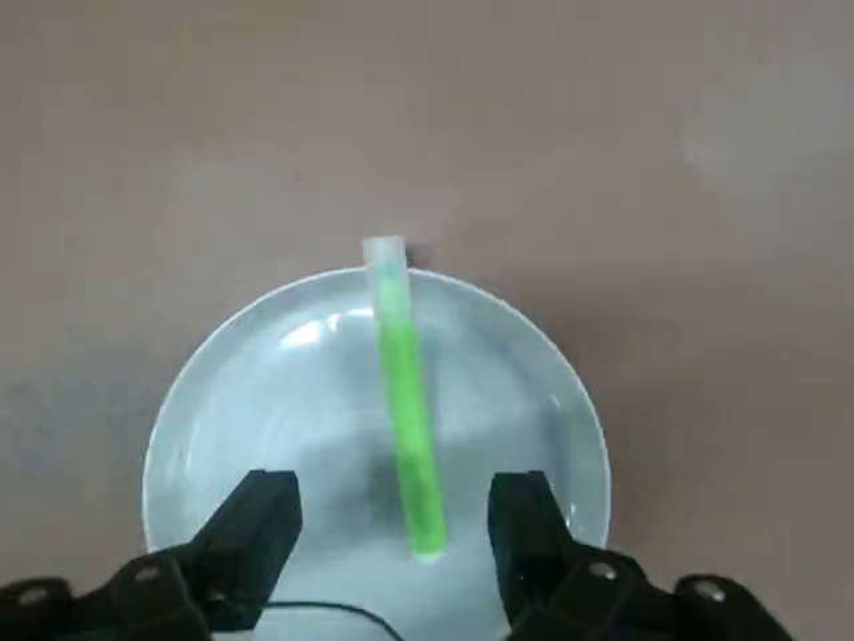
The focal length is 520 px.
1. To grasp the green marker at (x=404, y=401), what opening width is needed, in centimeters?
1.7 cm.
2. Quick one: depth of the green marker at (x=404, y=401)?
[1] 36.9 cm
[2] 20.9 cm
[2] 20.9 cm
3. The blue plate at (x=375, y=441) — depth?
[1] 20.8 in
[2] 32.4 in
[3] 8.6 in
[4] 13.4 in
[3] 8.6 in
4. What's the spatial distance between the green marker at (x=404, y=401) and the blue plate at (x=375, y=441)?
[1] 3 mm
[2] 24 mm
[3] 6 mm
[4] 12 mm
[2] 24 mm
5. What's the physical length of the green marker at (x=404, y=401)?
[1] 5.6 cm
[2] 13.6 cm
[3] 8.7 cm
[2] 13.6 cm
